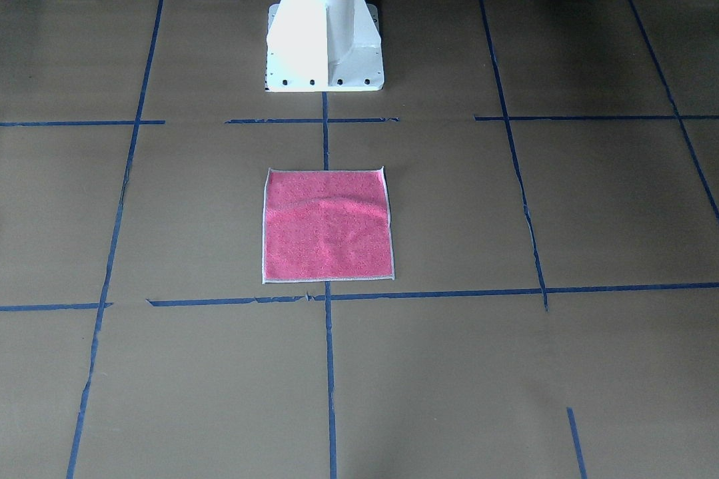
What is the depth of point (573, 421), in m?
0.762
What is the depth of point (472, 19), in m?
1.136
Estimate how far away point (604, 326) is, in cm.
83.4
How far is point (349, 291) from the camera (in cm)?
84.0
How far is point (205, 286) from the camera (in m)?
0.837
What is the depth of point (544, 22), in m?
1.144
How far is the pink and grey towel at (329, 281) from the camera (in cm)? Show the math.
Edges: (263, 284), (395, 278)
Actual size ≈ 24.3 cm
Size in the image = √((395 − 263)² + (284 − 278)²) = 132 px
Focal length ≈ 460 px
Depth = focal length × actual size / size in the image = 460 × 24.3 / 132 = 84.7 cm
